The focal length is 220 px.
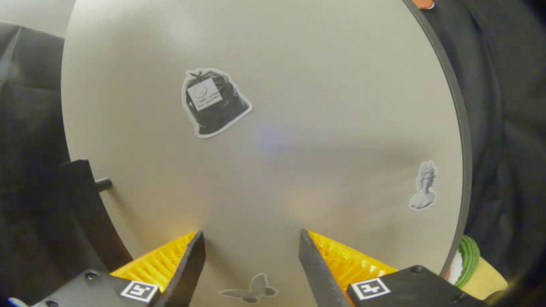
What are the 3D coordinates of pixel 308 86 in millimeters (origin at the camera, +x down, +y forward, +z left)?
(-51, 141, -25)

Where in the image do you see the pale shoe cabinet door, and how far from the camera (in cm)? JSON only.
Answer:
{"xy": [292, 97], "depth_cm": 14.2}

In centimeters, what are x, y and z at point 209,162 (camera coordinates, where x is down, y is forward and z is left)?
(0.7, 14.4, 4.2)

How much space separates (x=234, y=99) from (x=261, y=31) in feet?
0.20

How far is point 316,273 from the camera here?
104 mm

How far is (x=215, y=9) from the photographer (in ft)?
0.44

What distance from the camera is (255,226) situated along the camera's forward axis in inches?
5.89

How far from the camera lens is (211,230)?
14.9 centimetres

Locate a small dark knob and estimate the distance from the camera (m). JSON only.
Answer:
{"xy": [103, 185], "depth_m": 0.134}

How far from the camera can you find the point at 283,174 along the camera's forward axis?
0.480 feet

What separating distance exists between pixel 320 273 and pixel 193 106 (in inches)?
5.56

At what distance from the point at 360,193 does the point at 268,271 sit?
0.329 feet

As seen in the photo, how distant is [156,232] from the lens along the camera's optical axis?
0.15 metres

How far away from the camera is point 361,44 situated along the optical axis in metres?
0.14

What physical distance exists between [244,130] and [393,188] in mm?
122

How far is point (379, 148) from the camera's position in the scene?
5.77 inches
